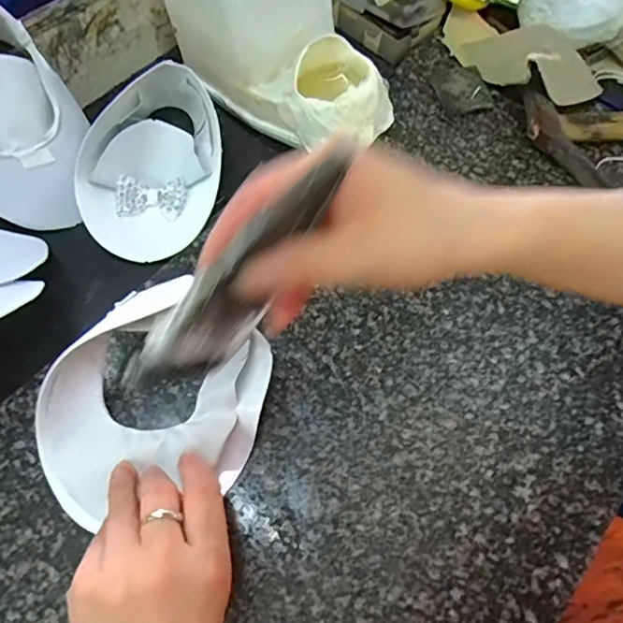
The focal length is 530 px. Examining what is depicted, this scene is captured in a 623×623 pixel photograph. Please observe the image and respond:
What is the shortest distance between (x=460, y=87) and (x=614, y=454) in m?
0.334

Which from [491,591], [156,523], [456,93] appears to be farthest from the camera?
[456,93]

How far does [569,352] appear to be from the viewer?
0.382 m

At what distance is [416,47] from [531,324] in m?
0.312

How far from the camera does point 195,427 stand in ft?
1.091

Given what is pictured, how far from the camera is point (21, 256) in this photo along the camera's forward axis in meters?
0.388

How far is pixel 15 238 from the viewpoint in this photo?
0.407 metres

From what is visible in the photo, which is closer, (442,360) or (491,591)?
(491,591)

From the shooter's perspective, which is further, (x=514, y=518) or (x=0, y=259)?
(x=0, y=259)

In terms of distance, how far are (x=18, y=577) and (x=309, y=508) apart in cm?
17.4

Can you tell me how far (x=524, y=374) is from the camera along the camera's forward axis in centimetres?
37.3

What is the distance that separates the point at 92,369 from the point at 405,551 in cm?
22.8

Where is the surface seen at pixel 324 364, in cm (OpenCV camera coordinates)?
(0.9, 3.7, 37.5)

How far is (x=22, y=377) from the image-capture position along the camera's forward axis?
36.9 cm

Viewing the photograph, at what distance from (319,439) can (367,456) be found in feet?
0.109

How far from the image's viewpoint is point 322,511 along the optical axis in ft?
1.083

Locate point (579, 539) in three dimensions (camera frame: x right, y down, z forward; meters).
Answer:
(0.164, 0.139, 0.324)

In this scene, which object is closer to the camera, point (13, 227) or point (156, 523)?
point (156, 523)

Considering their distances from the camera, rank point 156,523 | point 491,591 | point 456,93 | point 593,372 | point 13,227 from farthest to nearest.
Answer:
point 456,93 > point 13,227 > point 593,372 > point 491,591 > point 156,523

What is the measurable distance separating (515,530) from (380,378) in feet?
0.413

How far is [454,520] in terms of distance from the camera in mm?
330

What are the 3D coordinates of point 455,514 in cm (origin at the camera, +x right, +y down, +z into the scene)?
(9.0, 12.6, 33.1)

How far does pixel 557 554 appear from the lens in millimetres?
320
